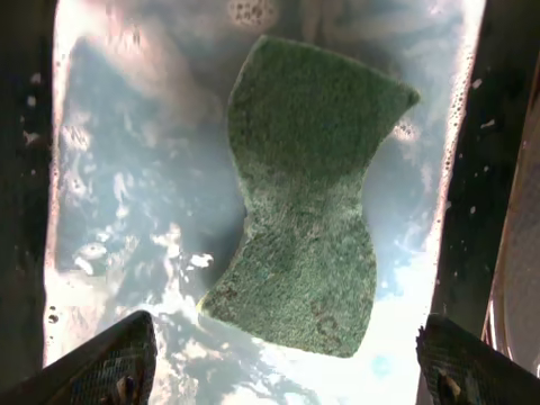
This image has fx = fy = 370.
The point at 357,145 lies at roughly 13.4 cm from the camera.
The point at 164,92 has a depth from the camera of 15.4 cm.
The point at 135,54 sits 15.2 cm from the camera.
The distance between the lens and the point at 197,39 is 15.2 cm.
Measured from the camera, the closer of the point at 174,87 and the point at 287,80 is the point at 287,80.
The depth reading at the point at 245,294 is 14.2 cm.
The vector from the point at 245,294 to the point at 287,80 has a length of 8.1 cm.
